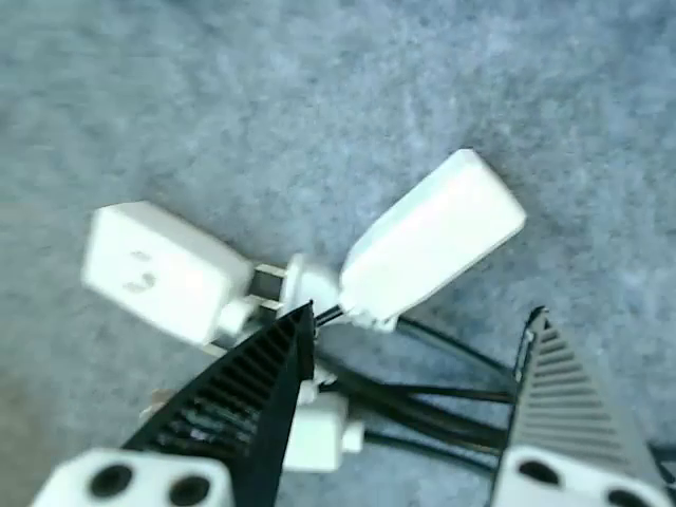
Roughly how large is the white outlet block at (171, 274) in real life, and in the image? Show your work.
True span ≈ 4.9 cm
Endpoints: (90, 228), (224, 305)
Span in the image = √((224 - 90)² + (305 - 228)²) = 155 px
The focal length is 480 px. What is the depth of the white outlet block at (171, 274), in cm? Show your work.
Depth = focal length · true span / span in the image = 480 · 4.9 / 155 = 15.2 cm
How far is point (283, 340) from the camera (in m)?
0.116
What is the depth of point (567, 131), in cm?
12.6
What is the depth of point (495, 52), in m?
0.121
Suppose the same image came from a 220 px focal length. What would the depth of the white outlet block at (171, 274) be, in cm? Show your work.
Depth = focal length · true span / span in the image = 220 · 4.9 / 155 = 7.0 cm
